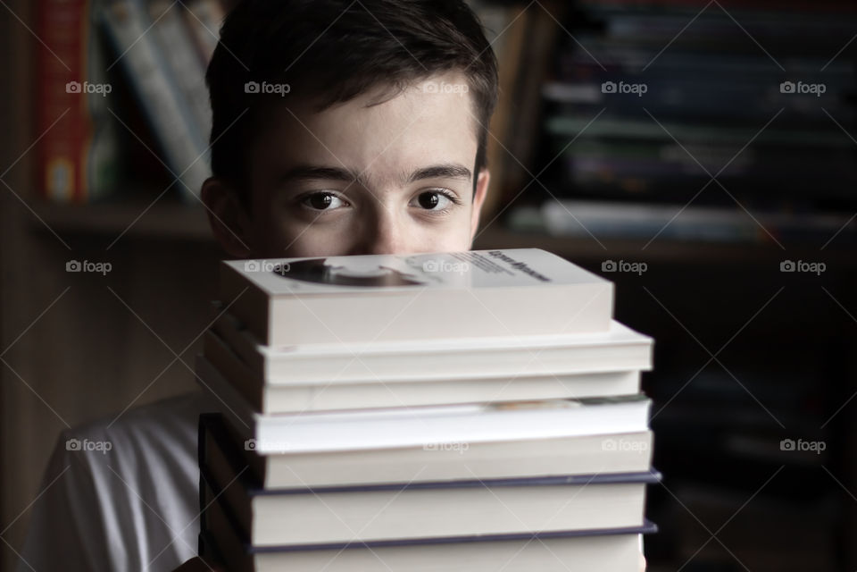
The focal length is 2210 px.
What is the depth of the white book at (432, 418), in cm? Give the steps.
Endpoints: (212, 393), (649, 430)
True size ~ 21.7 cm
Apparent size = sqrt((649 - 212)**2 + (430 - 393)**2) = 439 px
Distance = focal length * true size / apparent size = 2210 * 21.7 / 439 = 109.2 cm
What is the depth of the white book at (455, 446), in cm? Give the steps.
Endpoints: (238, 452), (652, 449)
True size ~ 20.7 cm
Apparent size = sqrt((652 - 238)**2 + (452 - 449)**2) = 414 px
Distance = focal length * true size / apparent size = 2210 * 20.7 / 414 = 110.5 cm
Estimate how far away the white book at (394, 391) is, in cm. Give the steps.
Endpoints: (202, 355), (636, 394)
True size ~ 21.6 cm
Apparent size = sqrt((636 - 202)**2 + (394 - 355)**2) = 436 px
Distance = focal length * true size / apparent size = 2210 * 21.6 / 436 = 109.5 cm
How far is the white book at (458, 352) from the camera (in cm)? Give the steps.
Endpoints: (232, 349), (652, 360)
True size ~ 20.7 cm
Apparent size = sqrt((652 - 232)**2 + (360 - 349)**2) = 420 px
Distance = focal length * true size / apparent size = 2210 * 20.7 / 420 = 108.9 cm
